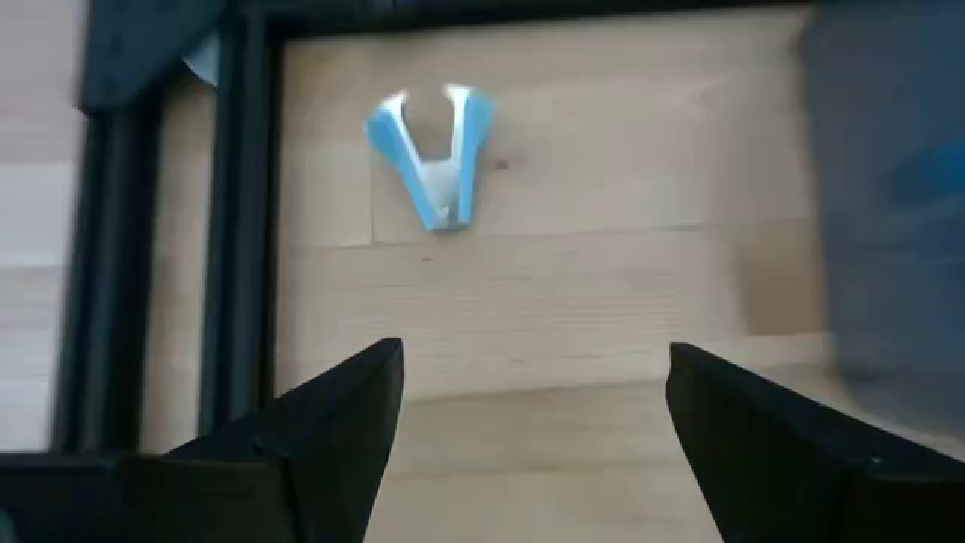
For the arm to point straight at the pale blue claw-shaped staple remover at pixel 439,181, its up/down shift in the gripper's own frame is 2.5cm up.
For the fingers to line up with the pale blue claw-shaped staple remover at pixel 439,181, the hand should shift 2.9cm left.
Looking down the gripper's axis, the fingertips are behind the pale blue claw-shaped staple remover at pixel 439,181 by 9.7cm.
